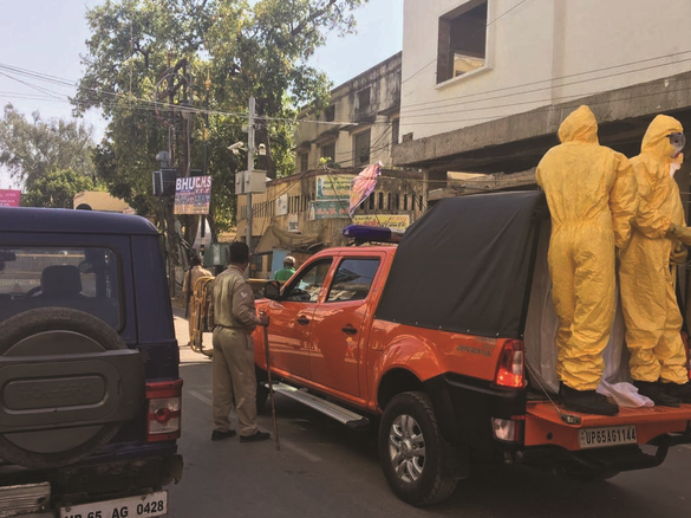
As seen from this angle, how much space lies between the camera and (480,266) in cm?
406

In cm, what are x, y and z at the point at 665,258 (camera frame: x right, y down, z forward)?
(215, 0, 428)

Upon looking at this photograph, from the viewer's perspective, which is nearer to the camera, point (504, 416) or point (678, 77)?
point (504, 416)

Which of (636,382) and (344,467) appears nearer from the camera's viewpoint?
(636,382)

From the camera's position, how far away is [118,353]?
2858mm

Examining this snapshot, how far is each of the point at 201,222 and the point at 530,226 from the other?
1569 centimetres

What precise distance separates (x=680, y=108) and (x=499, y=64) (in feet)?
13.1

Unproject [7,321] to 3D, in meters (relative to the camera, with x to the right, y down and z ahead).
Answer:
(-1.47, 0.27, 2.71)

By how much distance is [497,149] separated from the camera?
37.3 feet

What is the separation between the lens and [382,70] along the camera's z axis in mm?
20178

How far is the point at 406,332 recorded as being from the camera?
177 inches

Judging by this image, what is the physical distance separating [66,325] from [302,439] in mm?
3494

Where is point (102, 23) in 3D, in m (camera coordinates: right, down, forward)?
(-9.69, -9.38, 24.81)

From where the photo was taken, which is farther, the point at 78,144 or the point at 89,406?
the point at 78,144

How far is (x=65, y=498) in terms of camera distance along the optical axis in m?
2.91

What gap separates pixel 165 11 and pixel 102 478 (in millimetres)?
23800

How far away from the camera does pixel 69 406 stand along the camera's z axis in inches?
108

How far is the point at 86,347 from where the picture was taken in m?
2.80

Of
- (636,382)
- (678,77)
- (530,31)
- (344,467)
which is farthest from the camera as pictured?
(530,31)

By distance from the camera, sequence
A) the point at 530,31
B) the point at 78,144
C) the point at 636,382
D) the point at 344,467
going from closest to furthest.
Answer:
the point at 636,382
the point at 344,467
the point at 530,31
the point at 78,144

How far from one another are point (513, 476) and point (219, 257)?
15.5 m

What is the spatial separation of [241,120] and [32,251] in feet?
72.0

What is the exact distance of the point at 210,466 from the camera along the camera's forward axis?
16.4 ft
